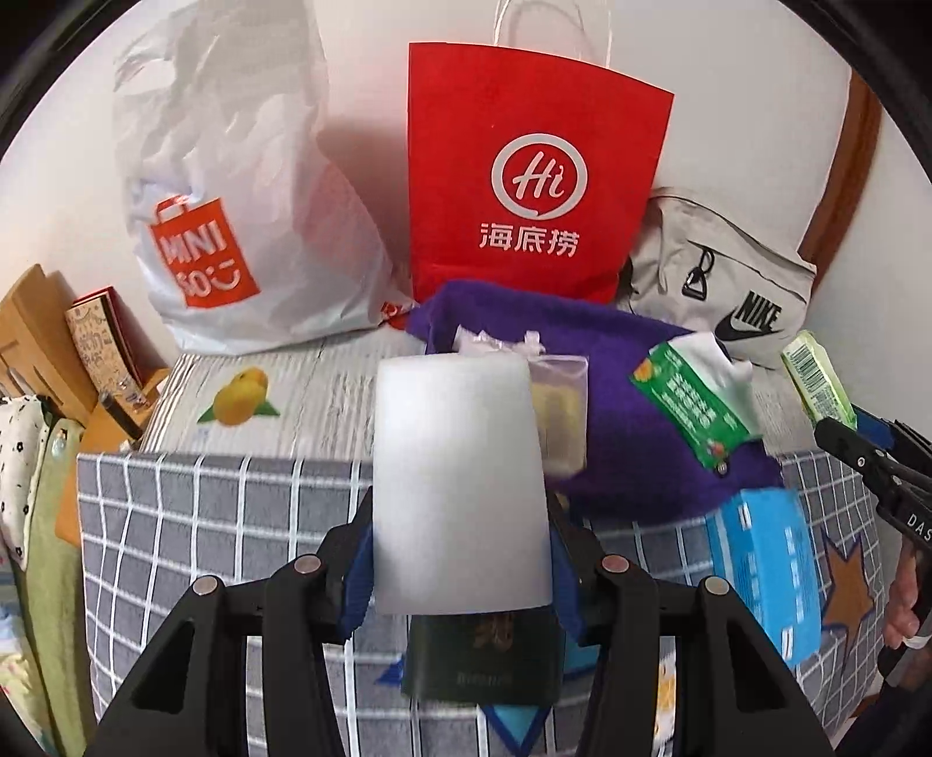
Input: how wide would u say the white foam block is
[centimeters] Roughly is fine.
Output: 5 cm
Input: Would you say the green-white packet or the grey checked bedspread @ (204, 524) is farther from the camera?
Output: the green-white packet
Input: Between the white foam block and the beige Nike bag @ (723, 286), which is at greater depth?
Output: the beige Nike bag
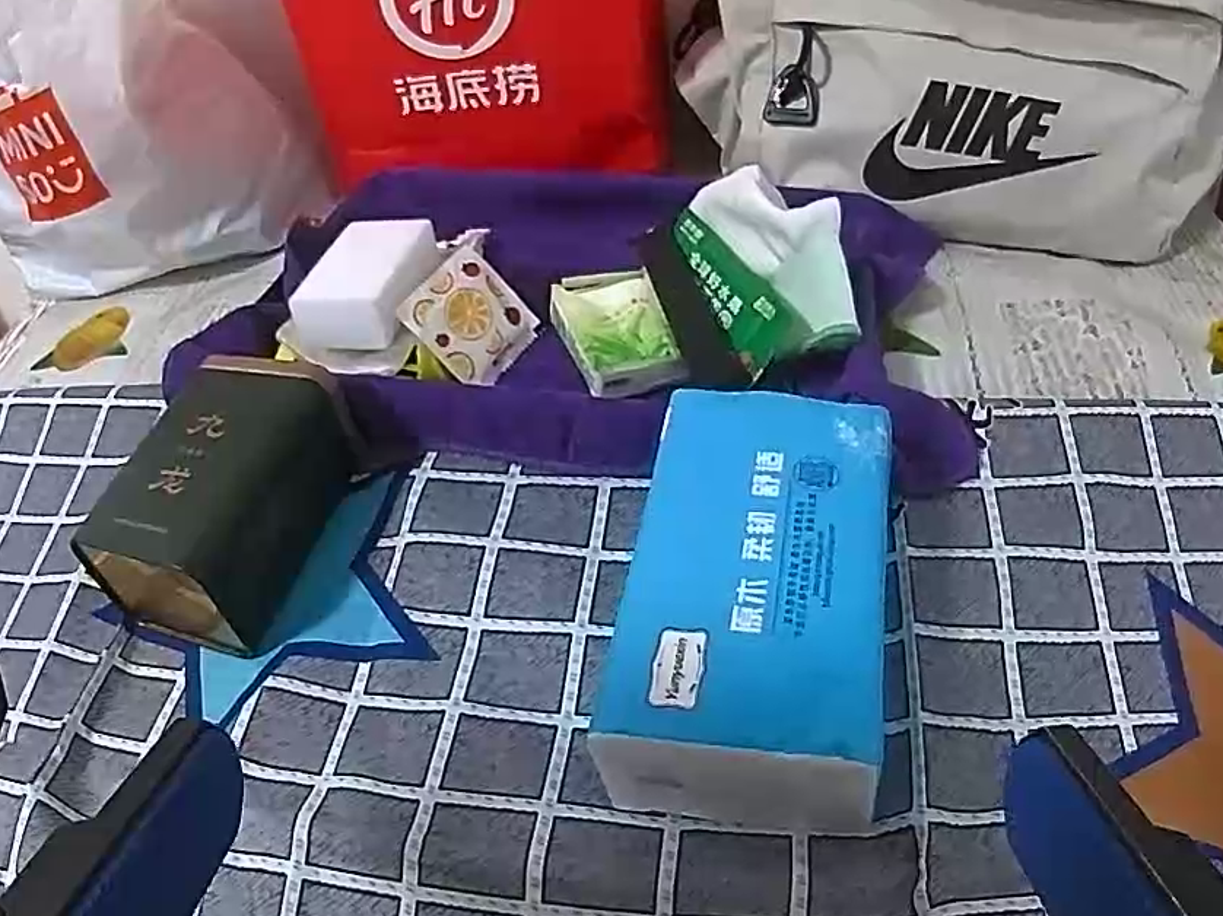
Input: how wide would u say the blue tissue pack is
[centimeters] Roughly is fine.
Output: 8 cm
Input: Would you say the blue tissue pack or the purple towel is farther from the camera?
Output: the purple towel
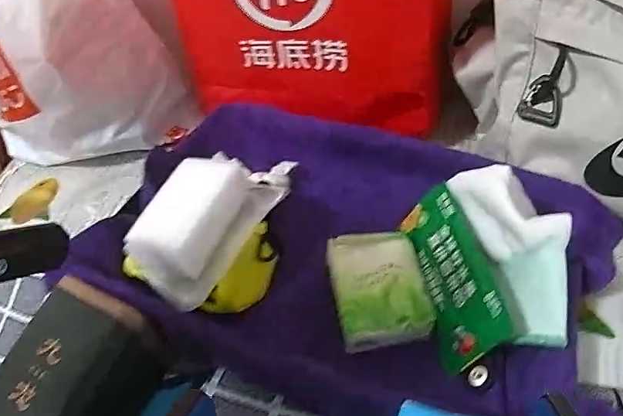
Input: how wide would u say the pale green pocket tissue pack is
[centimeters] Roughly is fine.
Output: 6 cm
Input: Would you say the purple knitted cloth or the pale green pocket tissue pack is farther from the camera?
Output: the pale green pocket tissue pack
